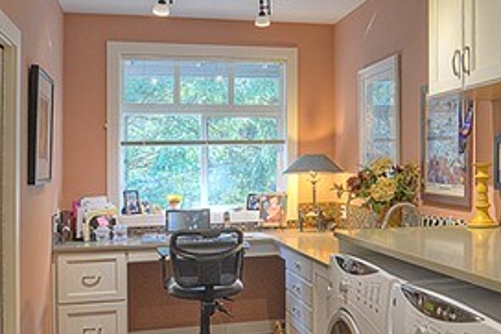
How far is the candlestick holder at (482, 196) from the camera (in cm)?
293.2
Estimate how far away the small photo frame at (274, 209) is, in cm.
552.0
